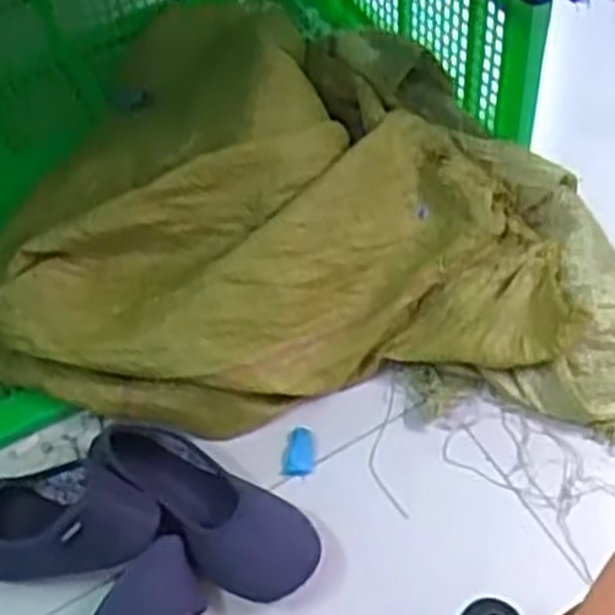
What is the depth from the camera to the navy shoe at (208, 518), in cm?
88.8
